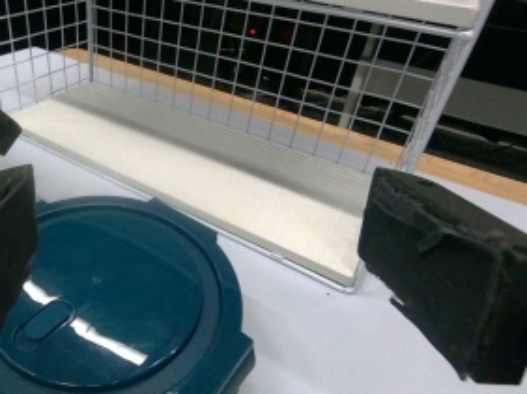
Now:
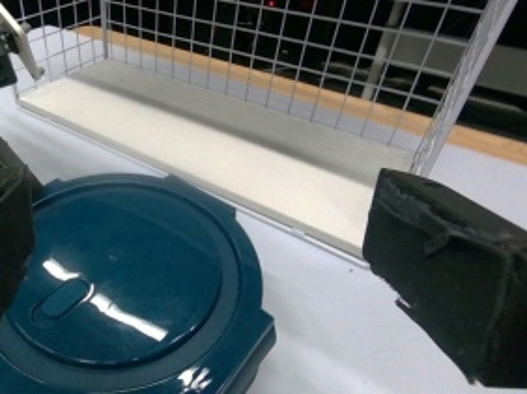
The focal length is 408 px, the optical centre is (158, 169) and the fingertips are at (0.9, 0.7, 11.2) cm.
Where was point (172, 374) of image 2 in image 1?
out of view
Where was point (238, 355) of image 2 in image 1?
[217, 378]
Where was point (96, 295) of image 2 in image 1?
[76, 319]
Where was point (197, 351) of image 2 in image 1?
[177, 375]
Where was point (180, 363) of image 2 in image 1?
[160, 386]
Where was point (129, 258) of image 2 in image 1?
[112, 281]
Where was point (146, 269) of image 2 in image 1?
[129, 292]
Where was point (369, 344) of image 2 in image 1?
[346, 367]
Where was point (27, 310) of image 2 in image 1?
[9, 333]
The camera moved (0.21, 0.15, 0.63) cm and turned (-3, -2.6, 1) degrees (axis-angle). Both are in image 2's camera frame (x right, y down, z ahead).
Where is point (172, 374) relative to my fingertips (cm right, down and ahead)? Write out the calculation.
Same point in image 1: out of view, so can't triangulate
Estimated depth ≈ 16.1 cm
Right of the camera = (x − centre x) × depth ÷ focal length = (172 − 158) × 16.1 ÷ 408 = 0.6 cm
Down from the camera = (y − centre y) × depth ÷ focal length = (374 − 169) × 16.1 ÷ 408 = 8.1 cm
Offset = (right, down, depth) − fingertips = (0.6, 8.1, 16.1) − (0.9, 0.7, 11.2) = (-0.3, 7.4, 4.9) cm
Between the fingers? no
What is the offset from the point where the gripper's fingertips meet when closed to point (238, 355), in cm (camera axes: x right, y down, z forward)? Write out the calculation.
Same point in image 1: (217, 378)
Lens distortion: small
Corrected for the turn = (217, 378) rotated by (3, 2.6, -1) degrees = (238, 352)
Shift in y = 352 − 355 = -3 px, too small to triangulate
Estimated depth ≈ 16.8 cm
Right of the camera = (x − centre x) × depth ÷ focal length = (238 − 158) × 16.8 ÷ 408 = 3.3 cm
Down from the camera = (y − centre y) × depth ÷ focal length = (355 − 169) × 16.8 ÷ 408 = 7.7 cm
Offset = (right, down, depth) − fingertips = (3.3, 7.7, 16.8) − (0.9, 0.7, 11.2) = (2.4, 7.0, 5.6) cm
Between the fingers? no
